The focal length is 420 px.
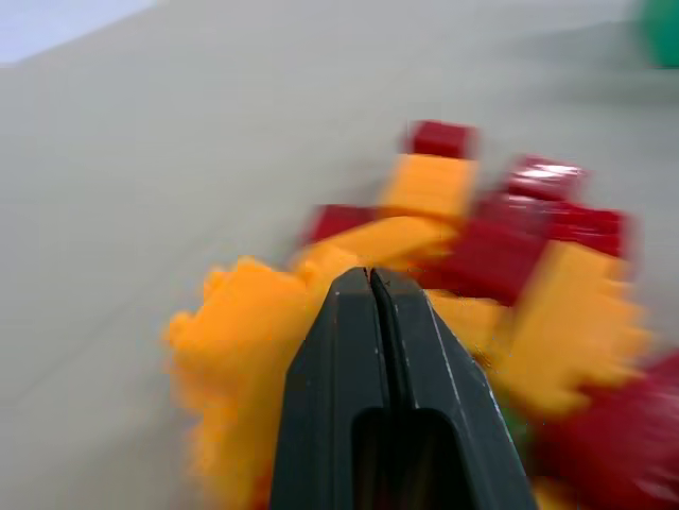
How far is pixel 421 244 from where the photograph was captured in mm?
145

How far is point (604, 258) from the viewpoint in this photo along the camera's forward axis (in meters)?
0.138

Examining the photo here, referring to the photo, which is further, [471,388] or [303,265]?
[303,265]

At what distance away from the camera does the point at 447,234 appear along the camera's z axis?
0.153 m

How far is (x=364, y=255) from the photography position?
13.9 centimetres

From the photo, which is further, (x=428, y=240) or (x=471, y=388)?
(x=428, y=240)

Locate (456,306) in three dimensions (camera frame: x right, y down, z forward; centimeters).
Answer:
(3.4, 1.4, 12.0)

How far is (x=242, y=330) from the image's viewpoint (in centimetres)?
10.4

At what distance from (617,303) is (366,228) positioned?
0.083 meters

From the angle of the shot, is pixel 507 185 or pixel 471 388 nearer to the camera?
pixel 471 388

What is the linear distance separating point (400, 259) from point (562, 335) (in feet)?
0.176

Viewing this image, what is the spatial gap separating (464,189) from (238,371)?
12.3 centimetres

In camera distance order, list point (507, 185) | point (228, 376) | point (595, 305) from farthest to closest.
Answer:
point (507, 185) → point (595, 305) → point (228, 376)

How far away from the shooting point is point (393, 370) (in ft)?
0.211

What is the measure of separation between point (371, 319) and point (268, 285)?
5.1cm

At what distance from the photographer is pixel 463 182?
0.587ft

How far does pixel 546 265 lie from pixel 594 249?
35 mm

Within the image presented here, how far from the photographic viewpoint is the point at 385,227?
0.152 metres

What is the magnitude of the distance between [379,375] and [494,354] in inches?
2.43

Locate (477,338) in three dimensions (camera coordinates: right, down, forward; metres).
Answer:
(0.038, 0.022, 0.113)

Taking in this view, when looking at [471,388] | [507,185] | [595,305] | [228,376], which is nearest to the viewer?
[471,388]

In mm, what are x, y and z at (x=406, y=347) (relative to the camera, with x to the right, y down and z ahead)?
(10, 14, 64)

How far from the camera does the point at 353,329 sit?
2.67 inches
